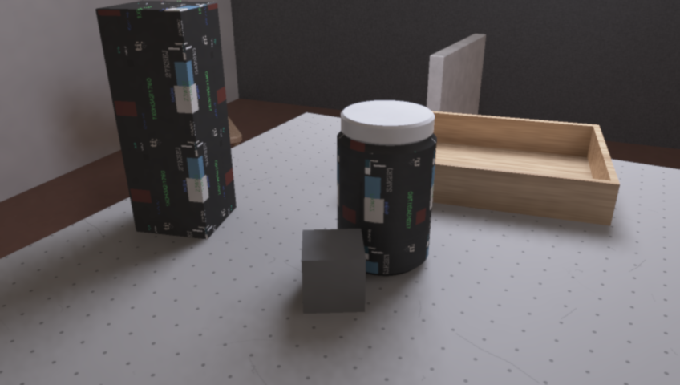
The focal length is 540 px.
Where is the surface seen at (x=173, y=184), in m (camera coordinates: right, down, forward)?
(-0.147, -0.007, 0.476)

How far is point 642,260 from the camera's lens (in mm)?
459

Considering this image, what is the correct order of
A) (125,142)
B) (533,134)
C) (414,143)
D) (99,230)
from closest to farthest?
1. (414,143)
2. (125,142)
3. (99,230)
4. (533,134)

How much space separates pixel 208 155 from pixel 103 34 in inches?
5.01

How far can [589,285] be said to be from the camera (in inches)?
16.76

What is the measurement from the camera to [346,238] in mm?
403

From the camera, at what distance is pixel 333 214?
0.539m

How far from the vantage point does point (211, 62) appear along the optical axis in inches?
18.46

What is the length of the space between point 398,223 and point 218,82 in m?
0.210

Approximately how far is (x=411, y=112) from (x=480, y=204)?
0.176 m

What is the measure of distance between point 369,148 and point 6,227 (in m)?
2.576

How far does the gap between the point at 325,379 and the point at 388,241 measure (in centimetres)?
12.3

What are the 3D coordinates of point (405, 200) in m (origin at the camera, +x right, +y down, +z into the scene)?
(0.049, 0.006, 0.405)

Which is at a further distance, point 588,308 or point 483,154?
point 483,154

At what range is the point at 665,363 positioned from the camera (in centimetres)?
34.6

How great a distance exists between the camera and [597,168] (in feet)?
1.923

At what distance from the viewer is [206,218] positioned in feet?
1.596

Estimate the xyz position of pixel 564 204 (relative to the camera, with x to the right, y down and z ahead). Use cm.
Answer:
(21.7, 1.2, 52.1)

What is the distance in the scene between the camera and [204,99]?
1.514ft

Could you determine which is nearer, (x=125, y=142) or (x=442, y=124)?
(x=125, y=142)

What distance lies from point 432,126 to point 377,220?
83 millimetres

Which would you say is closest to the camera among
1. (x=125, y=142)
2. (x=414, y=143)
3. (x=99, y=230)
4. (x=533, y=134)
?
(x=414, y=143)
